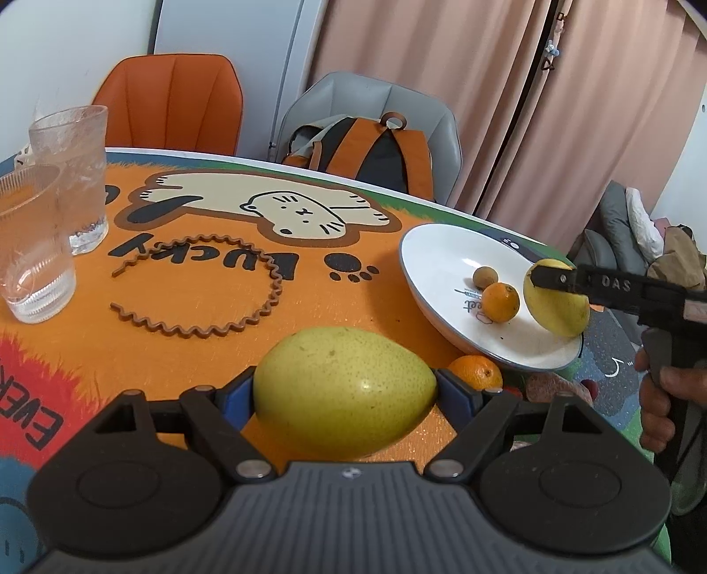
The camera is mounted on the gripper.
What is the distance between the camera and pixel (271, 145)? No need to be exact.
0.99 m
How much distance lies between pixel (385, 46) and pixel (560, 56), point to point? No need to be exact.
0.89 m
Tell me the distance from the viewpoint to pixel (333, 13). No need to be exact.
1.03 m
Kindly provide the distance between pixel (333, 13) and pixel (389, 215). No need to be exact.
1.26 m
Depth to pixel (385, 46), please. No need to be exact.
1.15 m
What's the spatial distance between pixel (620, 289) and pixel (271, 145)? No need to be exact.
1.05 m
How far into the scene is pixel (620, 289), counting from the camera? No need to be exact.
0.17 m
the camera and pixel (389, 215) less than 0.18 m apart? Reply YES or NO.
NO
